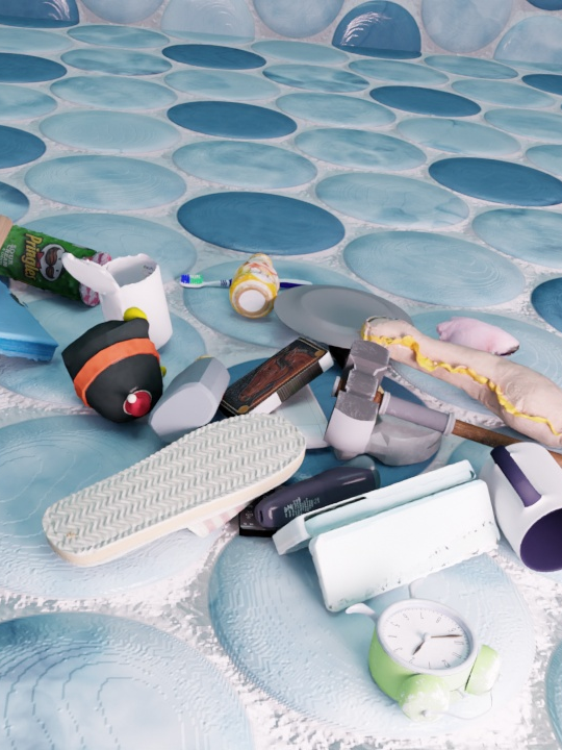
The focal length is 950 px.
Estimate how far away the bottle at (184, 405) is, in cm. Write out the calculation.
Opposite edges: (153, 430), (227, 369)
True size across the line of sight ≈ 10.0 cm
Apparent size = √((227 − 153)² + (430 − 369)²) = 96 px
Depth = focal length × true size / apparent size = 950 × 10.0 / 96 = 99.0 cm
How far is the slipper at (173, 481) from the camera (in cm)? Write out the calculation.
Opposite edges: (51, 548), (302, 433)
True size across the line of sight ≈ 25.2 cm
Apparent size = √((302 − 51)² + (548 − 433)²) = 276 px
Depth = focal length × true size / apparent size = 950 × 25.2 / 276 = 86.7 cm
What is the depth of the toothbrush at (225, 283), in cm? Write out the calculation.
Opposite edges: (178, 280), (310, 282)
True size across the line of sight ≈ 18.1 cm
Apparent size = √((310 − 178)² + (282 − 280)²) = 132 px
Depth = focal length × true size / apparent size = 950 × 18.1 / 132 = 130.3 cm
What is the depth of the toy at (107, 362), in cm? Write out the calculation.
Opposite edges: (99, 323), (132, 421)
True size across the line of sight ≈ 10.8 cm
Apparent size = √((132 − 99)² + (421 − 323)²) = 103 px
Depth = focal length × true size / apparent size = 950 × 10.8 / 103 = 99.6 cm
